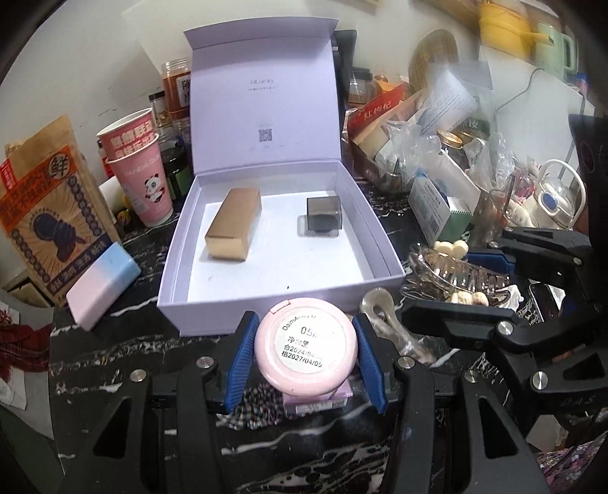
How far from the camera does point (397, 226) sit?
0.326 meters

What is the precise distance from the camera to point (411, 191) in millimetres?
350

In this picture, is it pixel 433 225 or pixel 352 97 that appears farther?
pixel 352 97

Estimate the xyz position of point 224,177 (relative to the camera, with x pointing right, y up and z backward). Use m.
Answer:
(-0.118, 0.119, -0.321)

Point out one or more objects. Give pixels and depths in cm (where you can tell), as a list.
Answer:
- glossy pink plastic compact [306, 352]: 9.7 cm
- dark cube [323, 213]: 28.5 cm
- lavender box [281, 213]: 33.3 cm
- gold carton [235, 224]: 25.9 cm
- countertop [114, 365]

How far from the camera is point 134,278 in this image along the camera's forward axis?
0.247m

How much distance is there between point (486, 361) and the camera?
0.185 meters

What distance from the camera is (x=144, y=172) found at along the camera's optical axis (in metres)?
0.251

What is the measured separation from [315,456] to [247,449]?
0.058 metres

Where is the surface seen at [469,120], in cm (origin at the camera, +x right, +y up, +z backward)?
(35.8, 29.3, -33.9)

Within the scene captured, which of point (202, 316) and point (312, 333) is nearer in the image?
point (312, 333)

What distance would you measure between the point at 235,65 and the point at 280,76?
2.87 inches

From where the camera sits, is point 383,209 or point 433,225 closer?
point 433,225

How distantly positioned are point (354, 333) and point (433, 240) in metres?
0.247

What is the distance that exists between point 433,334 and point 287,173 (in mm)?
308

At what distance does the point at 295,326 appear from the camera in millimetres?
104

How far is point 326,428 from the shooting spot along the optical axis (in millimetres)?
159

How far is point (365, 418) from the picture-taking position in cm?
16.3
